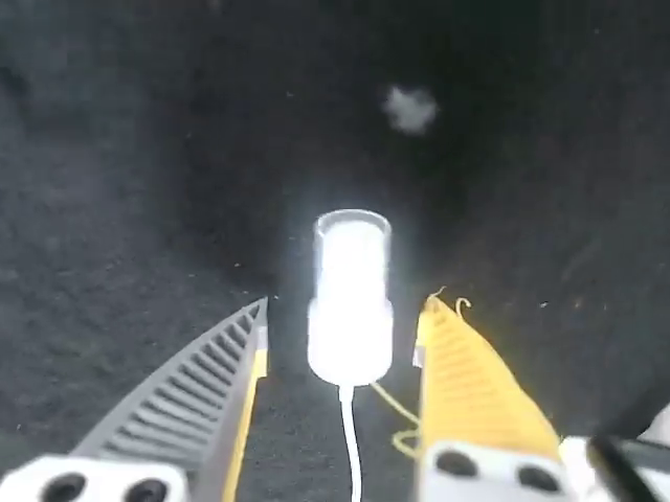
From the camera, how far is the surface at 465,484?
A. 41 mm
B. 23 mm
C. 73 mm
C. 73 mm
Tell which is farther away: the surface at 528,183 or the surface at 238,369.
A. the surface at 528,183
B. the surface at 238,369
A. the surface at 528,183
Looking at this photo, what's the depth of the surface at 113,440?
A. 79 mm
B. 147 mm
C. 501 mm
D. 271 mm
A. 79 mm
Estimate depth: the surface at 307,179.
A. 60 mm
B. 111 mm
B. 111 mm
I want to know how far the surface at 578,182 is from the surface at 465,484.
A. 91 mm
B. 185 mm
A. 91 mm
distance camera the surface at 578,182
A. 59 mm
B. 27 mm
C. 12 mm
D. 130 mm
D. 130 mm
